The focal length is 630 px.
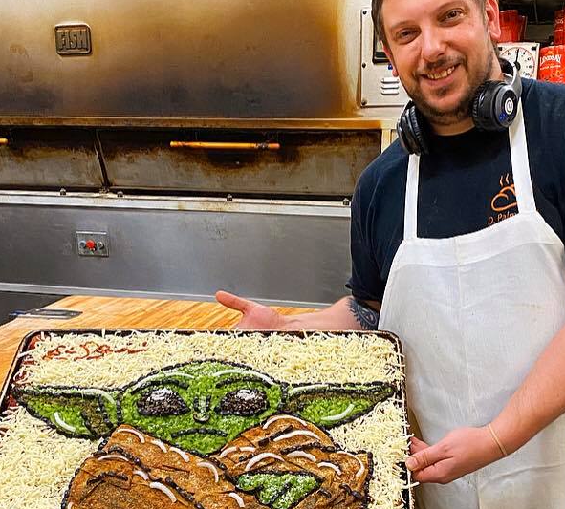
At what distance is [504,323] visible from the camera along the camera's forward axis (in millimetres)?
1254

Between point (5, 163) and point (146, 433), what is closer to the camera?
point (146, 433)

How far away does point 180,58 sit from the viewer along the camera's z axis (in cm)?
290

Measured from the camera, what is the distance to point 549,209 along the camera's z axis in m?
1.22

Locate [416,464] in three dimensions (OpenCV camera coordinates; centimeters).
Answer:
(22, 35, 104)

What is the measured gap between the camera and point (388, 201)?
145 cm

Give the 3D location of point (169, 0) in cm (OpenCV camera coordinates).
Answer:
(-51, -115, 286)

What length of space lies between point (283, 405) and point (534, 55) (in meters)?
2.38

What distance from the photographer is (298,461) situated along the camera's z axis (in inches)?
40.4

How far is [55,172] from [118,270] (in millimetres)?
609

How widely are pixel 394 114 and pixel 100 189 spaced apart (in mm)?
1555

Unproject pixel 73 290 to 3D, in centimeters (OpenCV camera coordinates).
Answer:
(-110, 19, 333)

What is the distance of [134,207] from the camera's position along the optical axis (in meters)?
3.13

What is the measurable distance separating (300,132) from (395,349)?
1792 mm

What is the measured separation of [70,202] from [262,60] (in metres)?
1.22

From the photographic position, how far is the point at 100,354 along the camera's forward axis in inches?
54.0

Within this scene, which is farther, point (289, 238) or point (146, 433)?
point (289, 238)

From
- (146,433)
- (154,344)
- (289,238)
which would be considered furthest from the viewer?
(289,238)

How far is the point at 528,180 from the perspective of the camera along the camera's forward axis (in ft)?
4.04

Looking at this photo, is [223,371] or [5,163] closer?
[223,371]

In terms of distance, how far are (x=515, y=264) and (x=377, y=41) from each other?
5.54ft

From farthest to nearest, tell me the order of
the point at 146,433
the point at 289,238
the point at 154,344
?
the point at 289,238, the point at 154,344, the point at 146,433

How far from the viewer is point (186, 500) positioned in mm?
969
